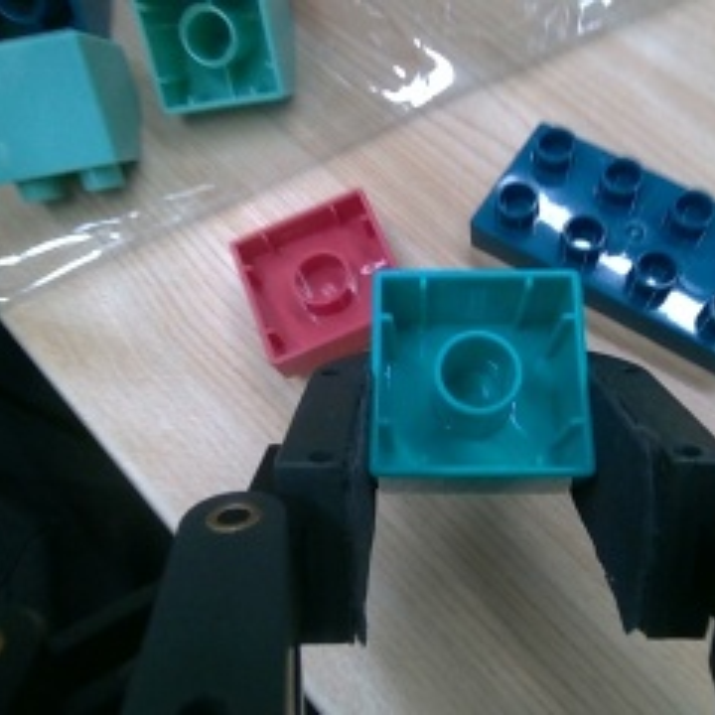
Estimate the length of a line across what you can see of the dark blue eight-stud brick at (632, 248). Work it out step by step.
True size ~ 3.2 cm
Opposite edges: (600, 310), (670, 178)
Apparent size = sqrt((670 - 600)**2 + (310 - 178)**2) = 149 px
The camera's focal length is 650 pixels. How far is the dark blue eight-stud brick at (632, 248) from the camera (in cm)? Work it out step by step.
Distance = focal length * true size / apparent size = 650 * 3.2 / 149 = 14.0 cm
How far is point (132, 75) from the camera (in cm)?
17.2
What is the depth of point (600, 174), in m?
0.135
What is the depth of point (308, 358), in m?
0.134
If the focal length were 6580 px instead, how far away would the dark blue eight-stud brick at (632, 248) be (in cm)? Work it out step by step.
Distance = focal length * true size / apparent size = 6580 * 3.2 / 149 = 141.3 cm
